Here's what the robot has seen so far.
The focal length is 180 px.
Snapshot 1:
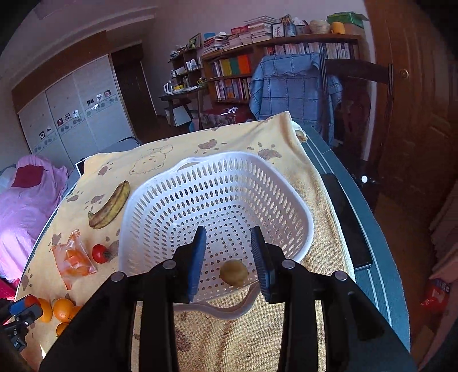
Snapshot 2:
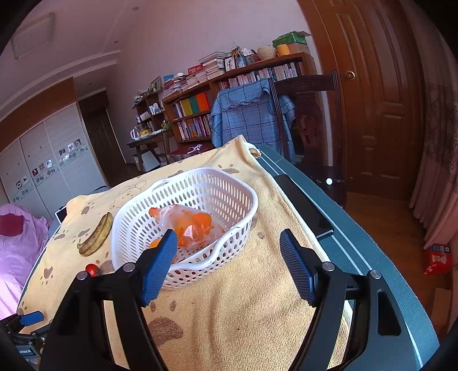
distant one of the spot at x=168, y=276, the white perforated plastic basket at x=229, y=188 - the white perforated plastic basket at x=229, y=188
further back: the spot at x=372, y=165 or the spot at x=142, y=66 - the spot at x=142, y=66
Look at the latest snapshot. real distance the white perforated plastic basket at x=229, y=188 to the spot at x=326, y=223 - 138 millimetres
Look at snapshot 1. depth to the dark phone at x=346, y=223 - 181 millimetres
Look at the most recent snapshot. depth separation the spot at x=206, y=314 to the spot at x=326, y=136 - 1006 millimetres
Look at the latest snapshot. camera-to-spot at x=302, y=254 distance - 83 millimetres
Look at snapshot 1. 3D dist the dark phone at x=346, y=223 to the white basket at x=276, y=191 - 109 millimetres
